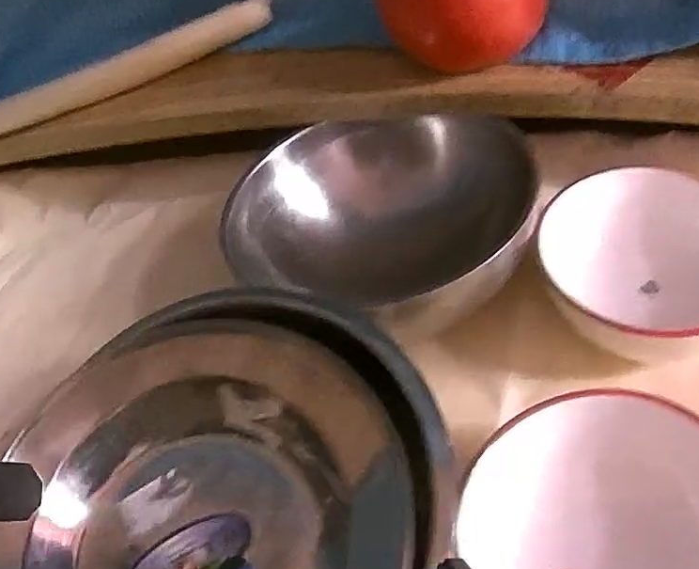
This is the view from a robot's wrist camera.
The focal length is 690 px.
The camera is separated from the white red-rimmed plate located at column 608, row 507 by 8.0 inches.
Comparing how far pixel column 157, row 59 and the steel bowl located at column 382, row 215 are from the camera, the nearer is the steel bowl located at column 382, row 215.
The segment joining the white red-rimmed plate located at column 608, row 507 and the white rolling pin located at column 96, row 74 has a length of 12.4 inches.
The straight-line distance between the small white red-rimmed bowl located at column 655, row 262 and pixel column 671, row 545 is 4.5 inches.
